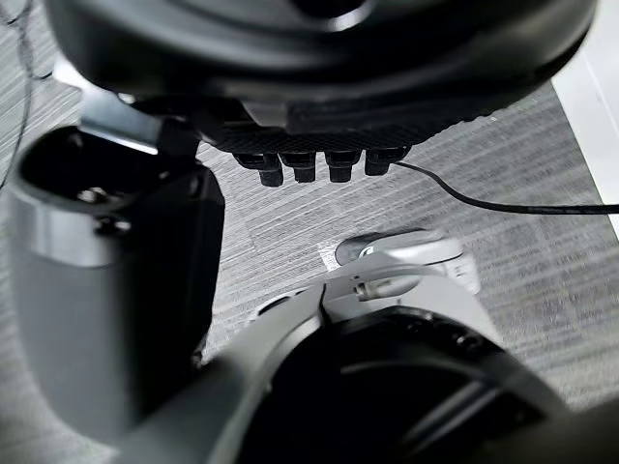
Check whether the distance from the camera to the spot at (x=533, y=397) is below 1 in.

no

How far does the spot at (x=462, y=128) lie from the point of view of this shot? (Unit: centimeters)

The spot at (x=462, y=128) sits about 55.8 cm away.

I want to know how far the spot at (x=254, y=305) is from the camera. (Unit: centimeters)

Close to 68.3 cm.

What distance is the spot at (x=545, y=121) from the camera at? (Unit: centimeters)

About 53.9 cm.

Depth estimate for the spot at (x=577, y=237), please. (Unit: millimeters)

About 555 mm.

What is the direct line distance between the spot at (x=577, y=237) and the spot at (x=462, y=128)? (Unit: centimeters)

~30.5 cm

